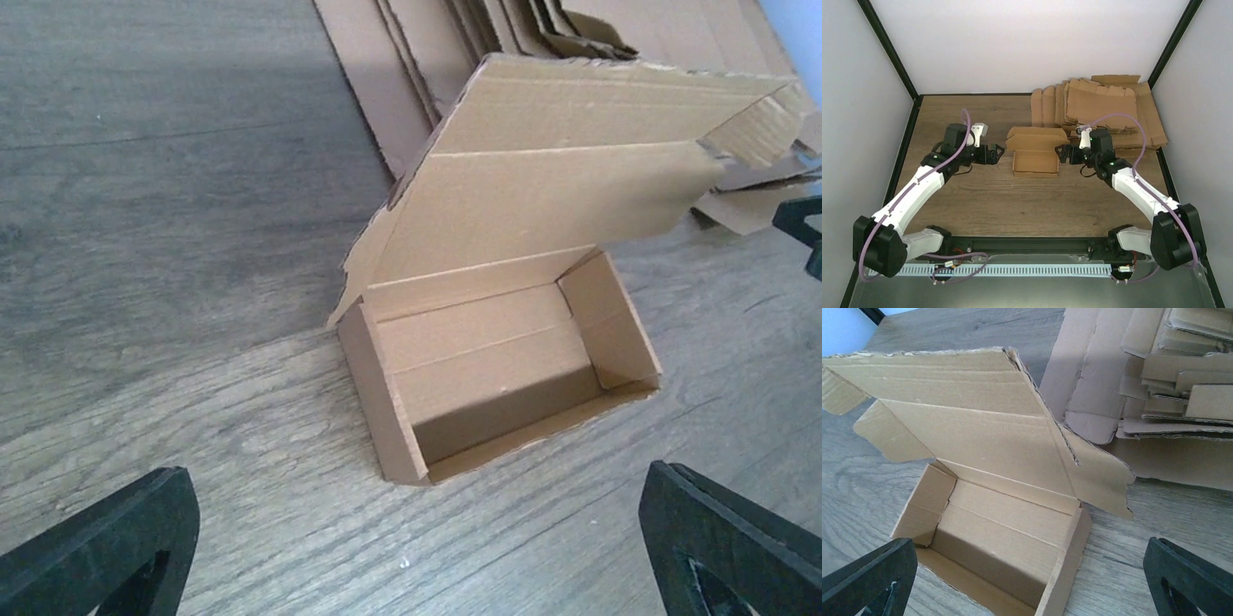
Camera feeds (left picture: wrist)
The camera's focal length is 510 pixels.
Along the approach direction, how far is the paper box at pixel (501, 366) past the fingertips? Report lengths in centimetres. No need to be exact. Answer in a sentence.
Ignoring sideways offset, the paper box at pixel (501, 366) is ahead of the fingertips along the approach axis by 22 centimetres.

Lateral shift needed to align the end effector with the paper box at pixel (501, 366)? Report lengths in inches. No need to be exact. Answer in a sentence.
Taken left-right from the claw, the paper box at pixel (501, 366) is located 2 inches right.

